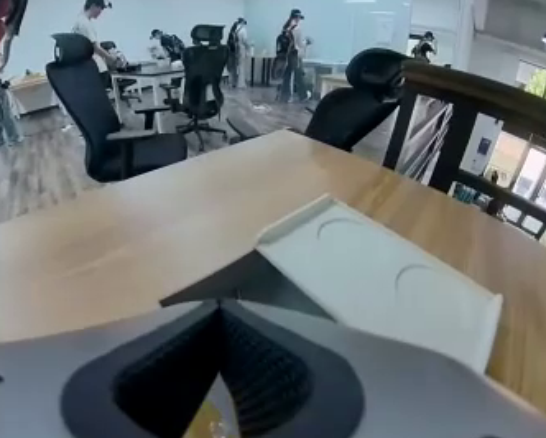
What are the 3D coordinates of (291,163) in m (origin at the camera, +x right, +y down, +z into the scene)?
(0.049, -0.134, 0.605)

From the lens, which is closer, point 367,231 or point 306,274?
point 306,274

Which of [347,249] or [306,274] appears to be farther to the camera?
[347,249]

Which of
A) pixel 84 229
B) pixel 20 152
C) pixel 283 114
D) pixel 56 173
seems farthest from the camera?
pixel 283 114

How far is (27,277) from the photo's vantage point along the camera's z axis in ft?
0.81

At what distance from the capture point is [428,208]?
0.51m

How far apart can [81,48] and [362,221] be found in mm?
1526

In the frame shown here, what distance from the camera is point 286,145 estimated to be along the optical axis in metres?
0.69

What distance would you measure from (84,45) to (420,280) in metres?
1.65

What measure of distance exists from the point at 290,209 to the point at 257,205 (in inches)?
2.39

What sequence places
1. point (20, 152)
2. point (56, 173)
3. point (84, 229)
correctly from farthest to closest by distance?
point (20, 152) > point (56, 173) > point (84, 229)

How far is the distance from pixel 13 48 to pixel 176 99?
12.887 feet

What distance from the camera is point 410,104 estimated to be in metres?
0.60

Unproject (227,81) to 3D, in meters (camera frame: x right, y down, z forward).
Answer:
(-0.975, -3.224, 5.182)

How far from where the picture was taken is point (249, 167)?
22.38 inches

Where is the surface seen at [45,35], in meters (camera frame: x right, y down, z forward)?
(-3.994, -3.238, 2.478)

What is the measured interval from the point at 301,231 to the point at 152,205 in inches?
11.18

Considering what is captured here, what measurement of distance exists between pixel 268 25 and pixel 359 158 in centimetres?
567.6

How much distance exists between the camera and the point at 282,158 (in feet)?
2.03

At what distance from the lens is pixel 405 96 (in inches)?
23.47

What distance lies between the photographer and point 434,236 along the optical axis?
43.9 centimetres

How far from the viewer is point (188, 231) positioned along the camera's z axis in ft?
1.25

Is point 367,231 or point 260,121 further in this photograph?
point 260,121
